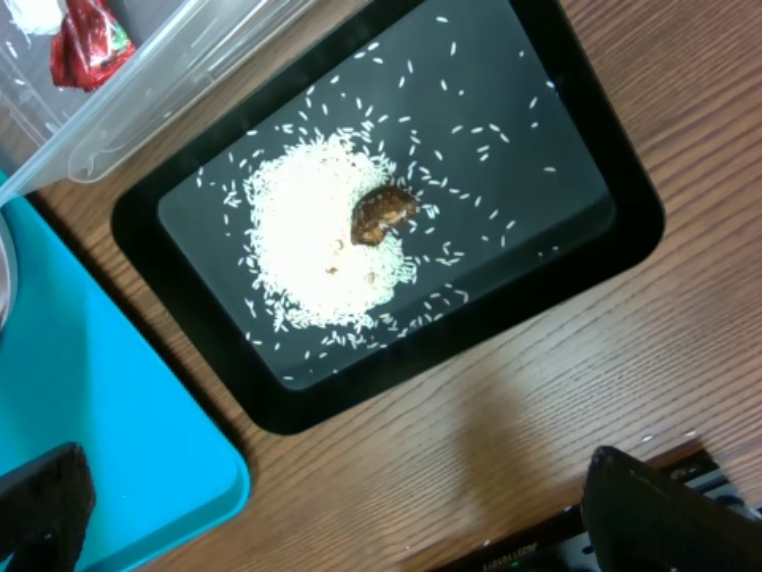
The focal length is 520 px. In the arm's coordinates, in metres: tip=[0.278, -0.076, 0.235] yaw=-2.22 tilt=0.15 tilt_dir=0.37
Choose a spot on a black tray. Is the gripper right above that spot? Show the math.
Black tray: pixel (581, 204)
Spot straight below the gripper: (387, 216)
Offset right in the image ≈ 0.113 m
Offset up in the image ≈ 0.007 m
Image right, in the arm's axes = (cos(yaw), sin(yaw)) = (cos(-2.22), sin(-2.22)) = (-0.605, -0.797)
Image up, in the arm's axes = (-sin(yaw), cos(yaw)) = (0.797, -0.605)
Move = offset right × image right + offset up × image up = 0.113 × (-0.605, -0.797) + 0.007 × (0.797, -0.605) = (-0.063, -0.094) m
Target = tip + move = (0.278, -0.076) + (-0.063, -0.094) = (0.215, -0.170) m
Distance to move = √((-0.063)² + (-0.094)²) = 0.113 m
Lined up (within 0.02 m)? 0.113 ≥ 0.02, so no
